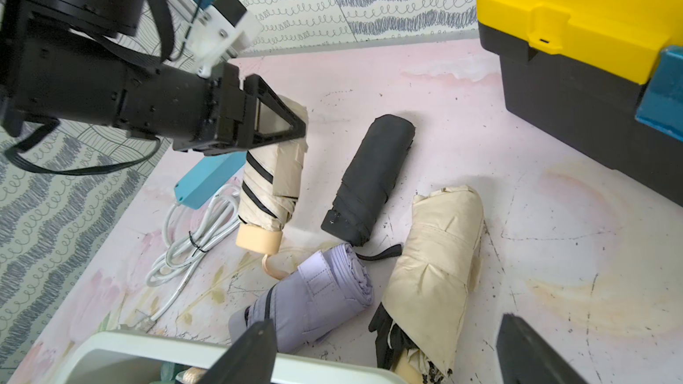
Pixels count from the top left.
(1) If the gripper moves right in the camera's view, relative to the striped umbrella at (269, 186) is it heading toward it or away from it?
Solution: away from it
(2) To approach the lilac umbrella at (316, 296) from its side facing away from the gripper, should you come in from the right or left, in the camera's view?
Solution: left
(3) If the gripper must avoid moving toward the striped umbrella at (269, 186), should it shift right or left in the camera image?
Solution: right
